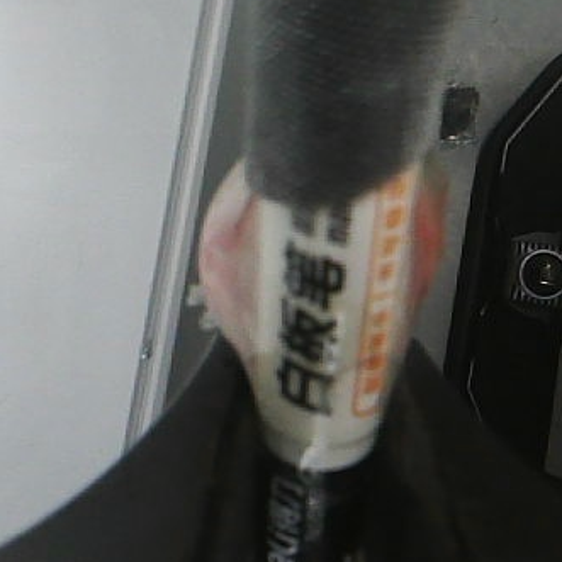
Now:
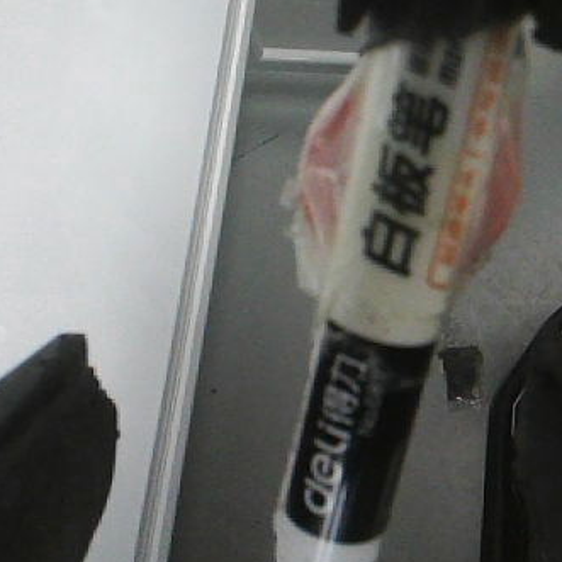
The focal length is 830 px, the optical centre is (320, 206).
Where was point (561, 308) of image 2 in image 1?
out of view
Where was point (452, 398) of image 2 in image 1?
[445, 137]
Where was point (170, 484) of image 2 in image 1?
[196, 155]
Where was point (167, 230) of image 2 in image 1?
out of view
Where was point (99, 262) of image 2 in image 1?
out of view
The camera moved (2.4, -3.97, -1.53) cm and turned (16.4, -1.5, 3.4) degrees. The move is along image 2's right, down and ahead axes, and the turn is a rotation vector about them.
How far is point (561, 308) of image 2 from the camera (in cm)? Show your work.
Same point in image 1: out of view, so can't triangulate
Depth by eye ≈ 107.8 cm
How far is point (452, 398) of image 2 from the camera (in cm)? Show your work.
Same point in image 1: (445, 137)
Lens distortion: small
With the camera's turn undone = (445, 137) rotated by (-16.4, 1.5, -3.4) degrees = (472, 369)
Shift in y = 369 - 398 = -29 px
Pixels from centre = 369 - 206 = 163 px
Depth = (focal length × move down - pixels from centre × move ahead) / shift = (830 × (-3.97) - 163 × (-1.53)) / (-29) = (-3295.1 - (-249.39)) / (-29) = -3045.71 / (-29) = 105.0 cm
